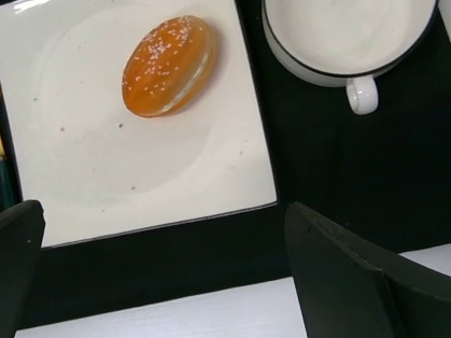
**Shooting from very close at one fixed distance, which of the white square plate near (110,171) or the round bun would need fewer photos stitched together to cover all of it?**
the round bun

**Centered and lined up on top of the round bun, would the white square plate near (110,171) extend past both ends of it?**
yes

